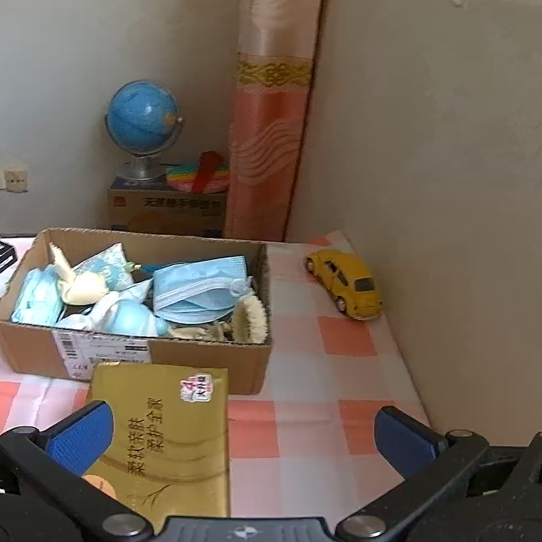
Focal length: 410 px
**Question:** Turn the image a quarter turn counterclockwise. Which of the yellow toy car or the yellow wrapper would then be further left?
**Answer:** the yellow toy car

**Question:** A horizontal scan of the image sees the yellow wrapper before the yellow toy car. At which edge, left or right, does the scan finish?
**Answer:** right

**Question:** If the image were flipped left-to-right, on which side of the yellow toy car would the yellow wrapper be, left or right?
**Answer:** right

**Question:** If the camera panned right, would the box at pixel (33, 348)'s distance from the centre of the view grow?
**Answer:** yes

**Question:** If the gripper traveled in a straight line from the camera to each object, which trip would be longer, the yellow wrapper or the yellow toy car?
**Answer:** the yellow toy car

